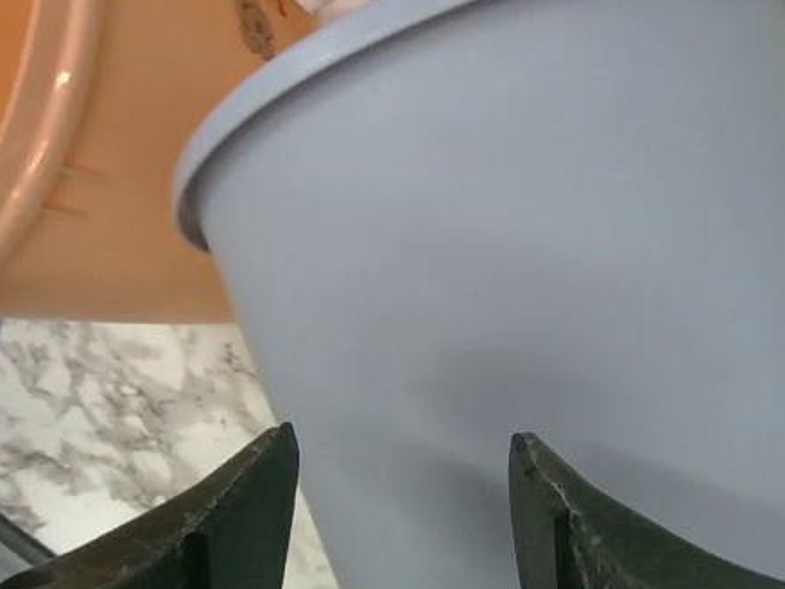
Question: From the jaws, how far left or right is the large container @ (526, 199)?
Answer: right 3.0 cm

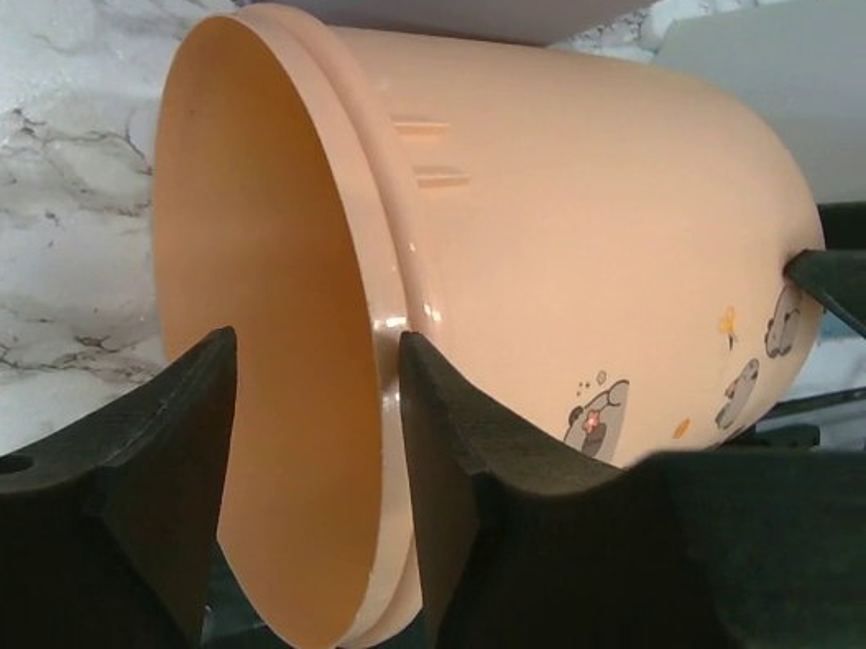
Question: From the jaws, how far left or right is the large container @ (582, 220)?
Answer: right 7.7 cm

